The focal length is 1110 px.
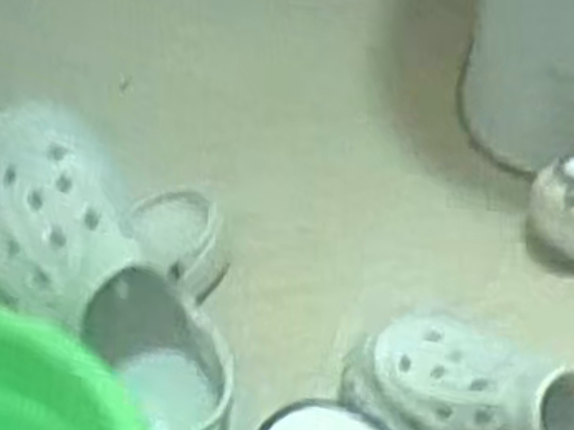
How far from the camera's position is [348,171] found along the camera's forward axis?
1006mm

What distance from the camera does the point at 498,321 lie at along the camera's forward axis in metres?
0.835

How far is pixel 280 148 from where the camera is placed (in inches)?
40.19

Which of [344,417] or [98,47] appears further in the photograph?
[98,47]

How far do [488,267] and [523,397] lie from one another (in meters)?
0.255

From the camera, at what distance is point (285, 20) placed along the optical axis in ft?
4.112

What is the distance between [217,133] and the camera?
3.409 ft

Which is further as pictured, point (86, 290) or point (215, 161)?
point (215, 161)

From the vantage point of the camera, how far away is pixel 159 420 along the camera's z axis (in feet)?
2.583

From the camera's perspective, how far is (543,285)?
891mm

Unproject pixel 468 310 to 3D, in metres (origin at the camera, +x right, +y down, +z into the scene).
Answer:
(0.143, 0.075, 0.870)

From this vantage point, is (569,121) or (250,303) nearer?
(250,303)

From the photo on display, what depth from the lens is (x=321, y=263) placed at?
3.085 feet

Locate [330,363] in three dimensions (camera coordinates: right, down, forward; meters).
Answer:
(0.033, 0.115, 0.861)

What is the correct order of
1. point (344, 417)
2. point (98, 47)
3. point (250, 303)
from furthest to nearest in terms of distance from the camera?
point (98, 47), point (250, 303), point (344, 417)

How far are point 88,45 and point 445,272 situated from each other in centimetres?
54.2

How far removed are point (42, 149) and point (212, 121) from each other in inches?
12.29

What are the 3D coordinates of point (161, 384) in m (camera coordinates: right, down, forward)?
(-0.088, 0.119, 0.779)

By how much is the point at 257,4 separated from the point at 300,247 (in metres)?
0.425

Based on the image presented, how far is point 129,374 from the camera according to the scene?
2.552 ft

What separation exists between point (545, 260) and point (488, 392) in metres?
0.219

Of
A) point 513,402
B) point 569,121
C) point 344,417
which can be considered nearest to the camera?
point 513,402

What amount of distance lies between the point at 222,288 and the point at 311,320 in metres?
0.079
